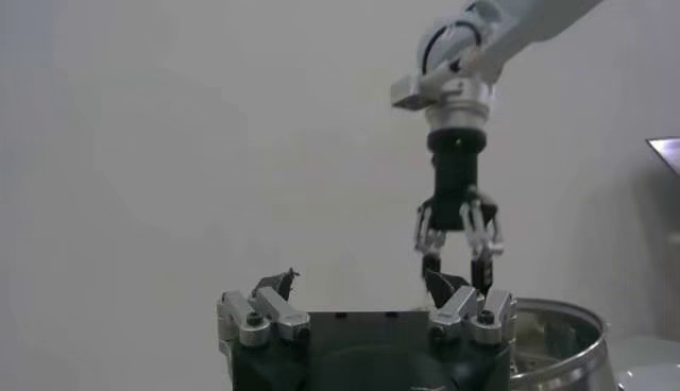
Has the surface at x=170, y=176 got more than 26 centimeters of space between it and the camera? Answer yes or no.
Yes.
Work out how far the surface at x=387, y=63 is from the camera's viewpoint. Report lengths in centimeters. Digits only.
76.3
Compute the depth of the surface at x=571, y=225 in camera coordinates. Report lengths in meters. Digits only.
0.856
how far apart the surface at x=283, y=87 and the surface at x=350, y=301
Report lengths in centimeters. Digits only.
44.8
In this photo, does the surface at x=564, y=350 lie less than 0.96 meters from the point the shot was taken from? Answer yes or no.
Yes.
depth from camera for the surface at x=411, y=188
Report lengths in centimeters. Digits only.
75.4
